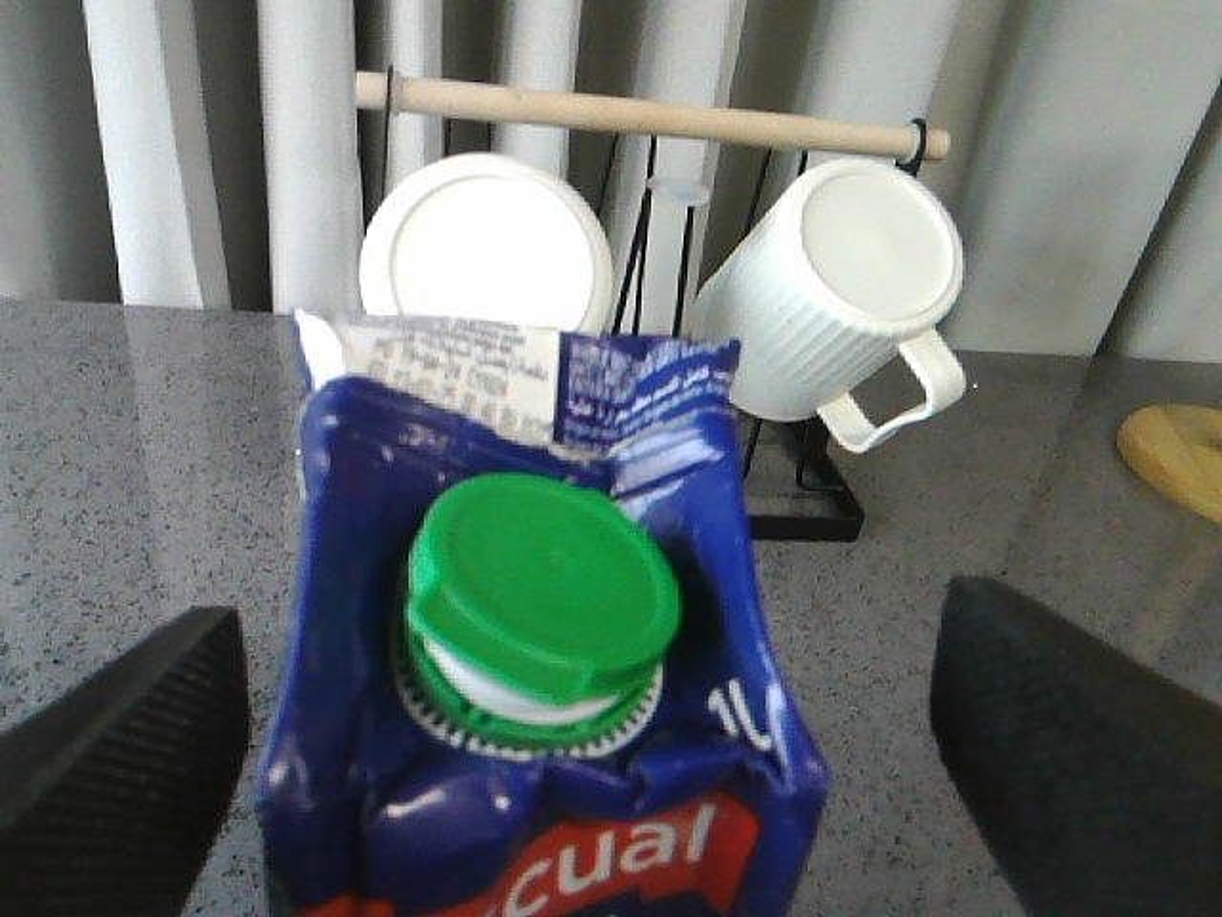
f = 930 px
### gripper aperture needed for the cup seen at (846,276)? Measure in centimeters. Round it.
10 cm.

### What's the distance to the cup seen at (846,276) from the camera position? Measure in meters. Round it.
0.34 m.

